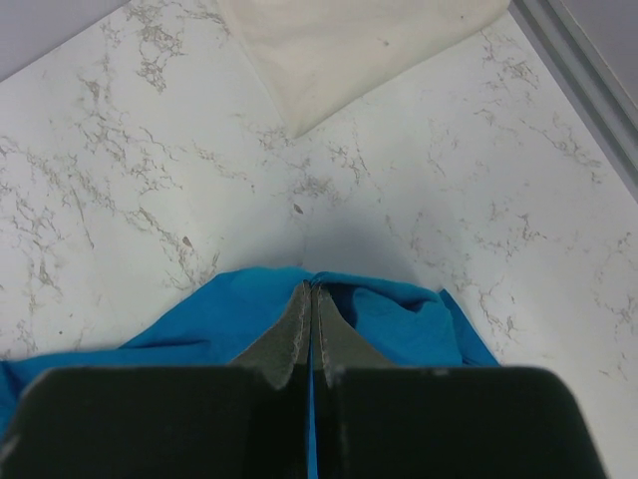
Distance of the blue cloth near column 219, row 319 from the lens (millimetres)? 398 millimetres
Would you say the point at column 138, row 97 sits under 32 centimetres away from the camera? no
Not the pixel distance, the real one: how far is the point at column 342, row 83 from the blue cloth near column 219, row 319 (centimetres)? 27.0 centimetres
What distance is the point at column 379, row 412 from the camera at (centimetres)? 3.1 centimetres
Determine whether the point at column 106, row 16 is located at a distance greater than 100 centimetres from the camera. no
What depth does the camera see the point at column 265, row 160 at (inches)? 16.5 inches
